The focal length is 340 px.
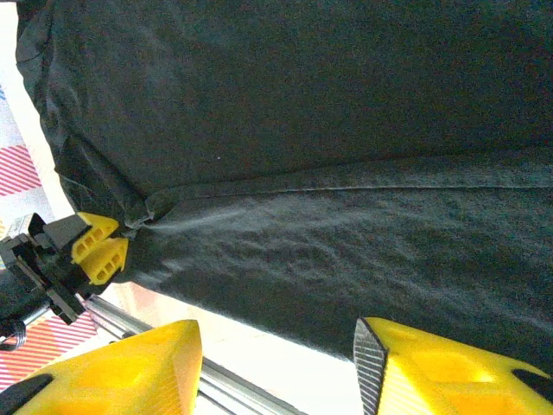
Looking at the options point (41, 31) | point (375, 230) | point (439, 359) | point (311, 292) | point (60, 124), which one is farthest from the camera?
point (60, 124)

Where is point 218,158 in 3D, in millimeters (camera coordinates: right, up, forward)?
(-40, 37, 250)

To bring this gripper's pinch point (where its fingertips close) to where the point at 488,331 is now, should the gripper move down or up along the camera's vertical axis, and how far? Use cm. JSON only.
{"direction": "down", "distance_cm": 2.2}

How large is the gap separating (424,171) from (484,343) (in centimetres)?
8.7

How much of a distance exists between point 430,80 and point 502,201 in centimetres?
5.8

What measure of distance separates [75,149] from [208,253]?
0.252 meters

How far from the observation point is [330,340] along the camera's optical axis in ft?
0.750

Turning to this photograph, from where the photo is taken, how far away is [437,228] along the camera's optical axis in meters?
0.160

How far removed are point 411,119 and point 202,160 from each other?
0.161 metres

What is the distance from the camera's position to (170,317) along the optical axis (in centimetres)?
42.5

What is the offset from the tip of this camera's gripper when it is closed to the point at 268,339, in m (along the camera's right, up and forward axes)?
(-0.005, -0.076, 0.196)

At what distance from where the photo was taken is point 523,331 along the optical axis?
147 millimetres

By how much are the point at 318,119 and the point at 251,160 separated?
6.1 centimetres

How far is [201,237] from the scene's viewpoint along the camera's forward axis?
305mm

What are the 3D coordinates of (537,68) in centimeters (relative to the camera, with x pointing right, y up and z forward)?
(9.3, 4.9, 11.8)

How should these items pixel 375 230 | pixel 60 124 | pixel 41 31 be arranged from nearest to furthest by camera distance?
pixel 375 230 < pixel 41 31 < pixel 60 124

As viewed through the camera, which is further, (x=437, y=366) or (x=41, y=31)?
(x=41, y=31)

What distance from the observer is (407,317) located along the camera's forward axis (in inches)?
7.30

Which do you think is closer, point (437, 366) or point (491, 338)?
point (437, 366)

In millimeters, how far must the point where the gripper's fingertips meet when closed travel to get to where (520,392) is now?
54

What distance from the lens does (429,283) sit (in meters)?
0.171

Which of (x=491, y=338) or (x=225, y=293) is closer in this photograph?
(x=491, y=338)

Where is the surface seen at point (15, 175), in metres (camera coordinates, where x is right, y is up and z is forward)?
(-0.500, 0.064, 0.655)

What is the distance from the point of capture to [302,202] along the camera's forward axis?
21.3cm

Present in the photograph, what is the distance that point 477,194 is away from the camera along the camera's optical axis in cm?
14.3

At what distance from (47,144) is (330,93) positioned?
52.7 centimetres

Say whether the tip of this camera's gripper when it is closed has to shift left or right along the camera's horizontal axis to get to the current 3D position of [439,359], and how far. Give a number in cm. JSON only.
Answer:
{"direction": "right", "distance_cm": 3.3}
